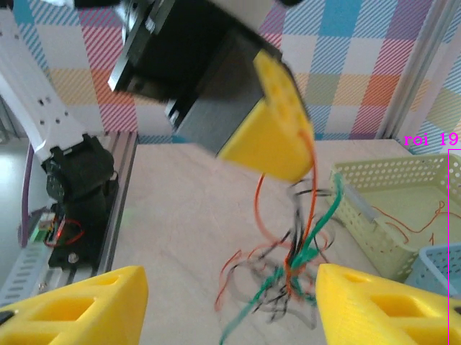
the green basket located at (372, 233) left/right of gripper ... Right.
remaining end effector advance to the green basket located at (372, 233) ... 0.28m.
